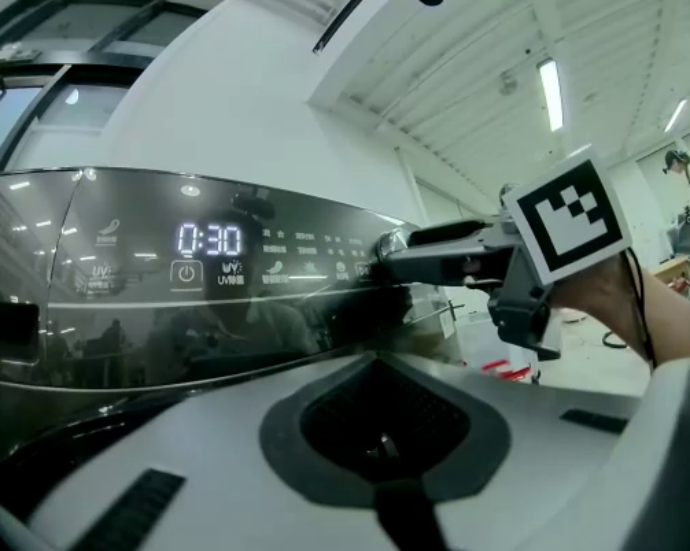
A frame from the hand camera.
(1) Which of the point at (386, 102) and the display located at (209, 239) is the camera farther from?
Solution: The point at (386, 102), by depth.
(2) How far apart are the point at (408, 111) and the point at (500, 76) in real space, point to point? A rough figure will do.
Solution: The distance is about 4 feet.
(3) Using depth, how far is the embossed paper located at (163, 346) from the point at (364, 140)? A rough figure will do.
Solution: I can't tell, because I don't see any embossed paper.
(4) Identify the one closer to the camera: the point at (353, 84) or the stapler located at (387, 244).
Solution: This image doesn't seem to have a stapler in it.
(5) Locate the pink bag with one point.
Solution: There isn't a pink bag in this view.
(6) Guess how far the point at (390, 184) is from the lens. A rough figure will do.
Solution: About 6 feet.
